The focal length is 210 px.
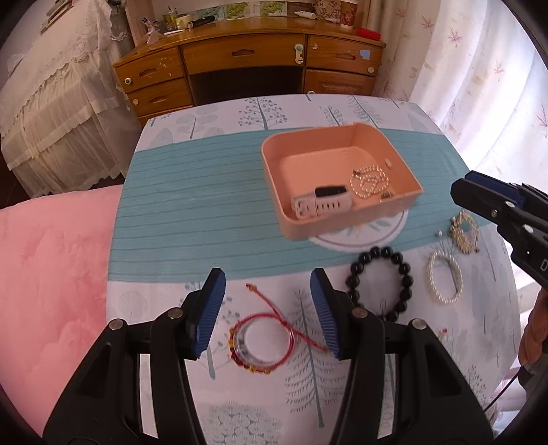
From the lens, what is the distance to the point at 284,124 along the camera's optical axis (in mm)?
330

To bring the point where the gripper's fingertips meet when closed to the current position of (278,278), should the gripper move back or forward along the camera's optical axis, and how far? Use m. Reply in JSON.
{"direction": "forward", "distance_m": 0.080}

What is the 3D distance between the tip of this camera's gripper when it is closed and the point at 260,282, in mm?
86

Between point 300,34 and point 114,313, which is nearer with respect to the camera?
point 114,313

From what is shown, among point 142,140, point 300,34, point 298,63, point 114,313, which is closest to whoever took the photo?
point 114,313

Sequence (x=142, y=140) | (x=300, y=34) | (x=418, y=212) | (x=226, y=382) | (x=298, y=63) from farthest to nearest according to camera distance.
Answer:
(x=298, y=63) > (x=300, y=34) > (x=142, y=140) > (x=418, y=212) > (x=226, y=382)

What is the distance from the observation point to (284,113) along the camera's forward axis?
1.134ft

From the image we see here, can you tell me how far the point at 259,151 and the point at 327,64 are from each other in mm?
699

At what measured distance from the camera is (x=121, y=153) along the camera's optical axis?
2.888 ft

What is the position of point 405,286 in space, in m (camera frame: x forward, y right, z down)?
(0.189, 0.151, 0.079)

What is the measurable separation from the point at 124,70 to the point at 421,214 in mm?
1106

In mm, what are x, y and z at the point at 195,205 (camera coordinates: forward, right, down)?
(256, -92, -12)

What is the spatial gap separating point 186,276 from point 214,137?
0.223 m

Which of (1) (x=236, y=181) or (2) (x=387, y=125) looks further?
(2) (x=387, y=125)

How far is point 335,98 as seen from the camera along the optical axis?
0.379m

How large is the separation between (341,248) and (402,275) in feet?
0.276

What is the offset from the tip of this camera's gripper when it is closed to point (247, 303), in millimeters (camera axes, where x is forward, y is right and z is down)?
(68, -22, 54)

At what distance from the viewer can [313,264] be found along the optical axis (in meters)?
0.217

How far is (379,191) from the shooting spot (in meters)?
0.255

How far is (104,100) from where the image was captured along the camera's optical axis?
25.72 inches

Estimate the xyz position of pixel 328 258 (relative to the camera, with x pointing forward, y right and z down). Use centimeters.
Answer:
(21.9, 6.5, 4.7)

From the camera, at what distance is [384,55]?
601 millimetres

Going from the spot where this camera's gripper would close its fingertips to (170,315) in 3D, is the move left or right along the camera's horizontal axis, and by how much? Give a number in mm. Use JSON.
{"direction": "left", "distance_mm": 40}

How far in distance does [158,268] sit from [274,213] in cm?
15.2

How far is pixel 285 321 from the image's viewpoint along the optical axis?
0.185m

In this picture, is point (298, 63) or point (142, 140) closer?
point (142, 140)

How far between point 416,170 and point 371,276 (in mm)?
207
